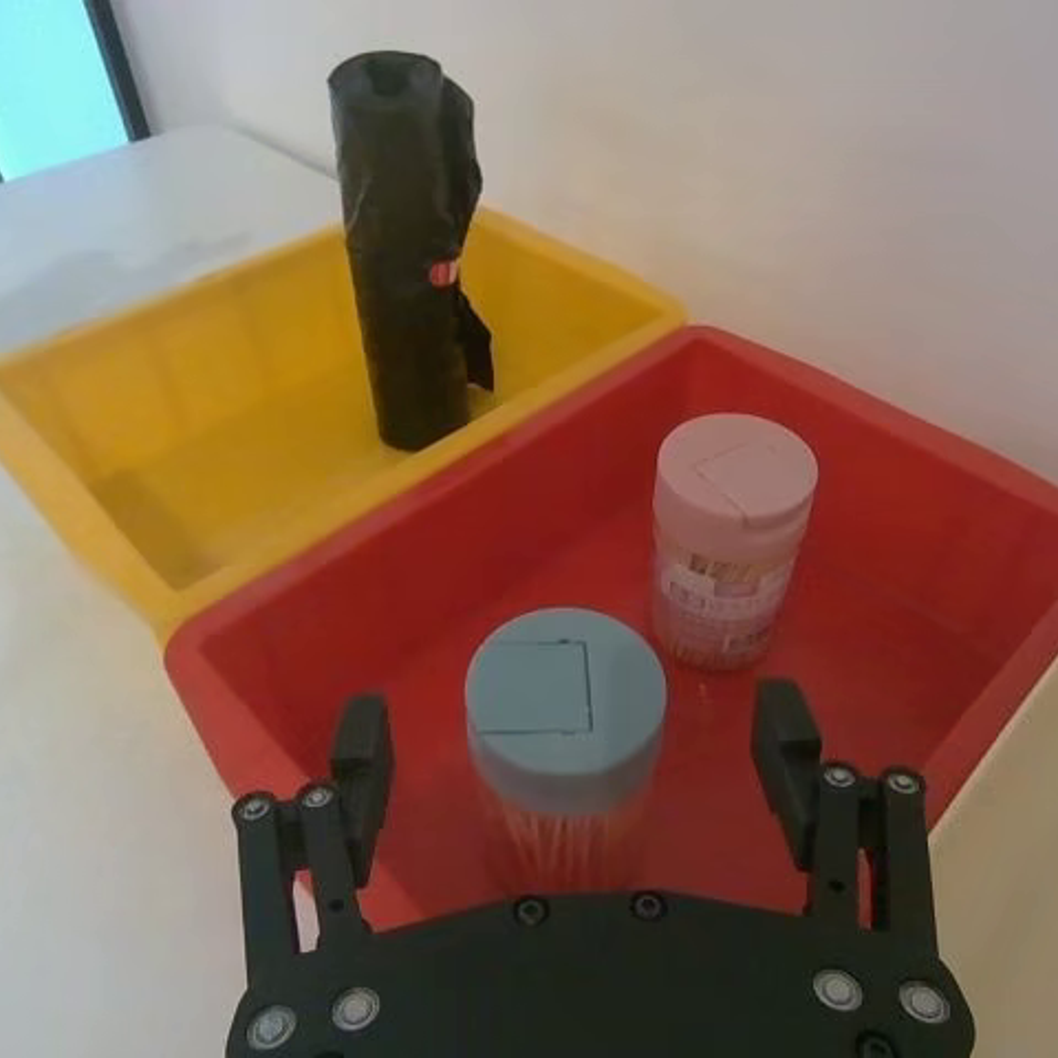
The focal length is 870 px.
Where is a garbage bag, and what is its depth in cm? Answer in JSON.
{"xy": [411, 245], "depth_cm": 32.2}
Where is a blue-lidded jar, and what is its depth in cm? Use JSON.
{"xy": [567, 693], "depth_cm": 20.7}
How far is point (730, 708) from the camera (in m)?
0.299
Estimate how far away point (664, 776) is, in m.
0.282
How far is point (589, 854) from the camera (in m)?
0.221
